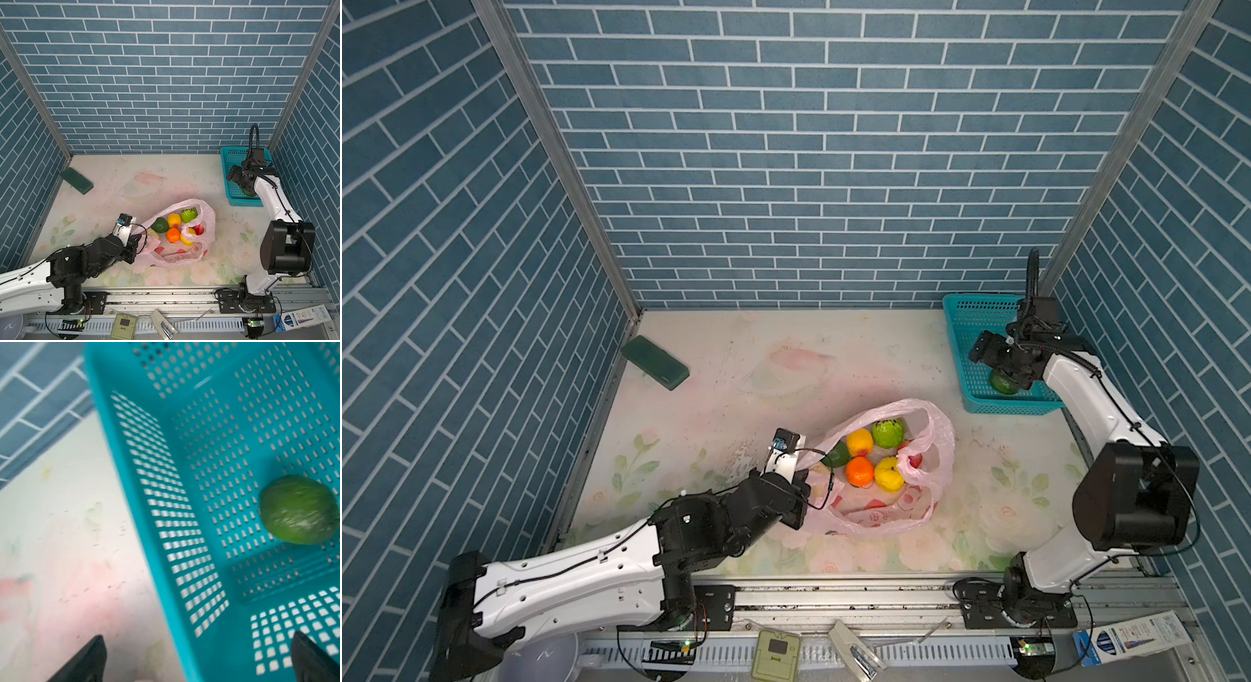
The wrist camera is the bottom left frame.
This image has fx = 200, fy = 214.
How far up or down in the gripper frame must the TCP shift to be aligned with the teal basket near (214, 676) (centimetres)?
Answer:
down 8.0 cm
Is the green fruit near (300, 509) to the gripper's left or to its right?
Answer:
right
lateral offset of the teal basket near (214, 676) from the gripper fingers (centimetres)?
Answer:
right 1.6 cm
